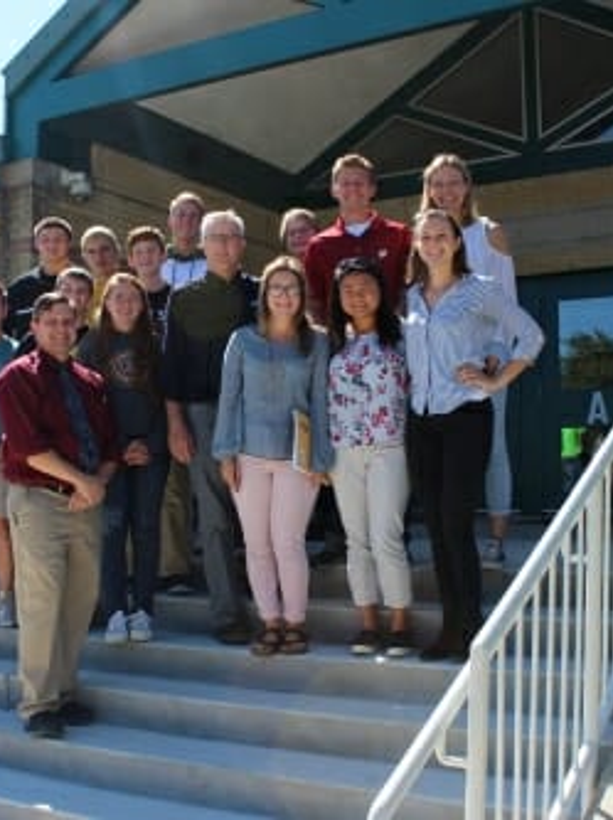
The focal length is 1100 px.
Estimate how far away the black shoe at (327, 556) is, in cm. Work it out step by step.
Edge pixels: (308, 558), (346, 550)
True size across the line of sight ≈ 18.7 cm
Apparent size = √((346 - 308)² + (558 - 550)²) = 39 px
Depth = focal length × true size / apparent size = 1100 × 18.7 / 39 = 527.4 cm
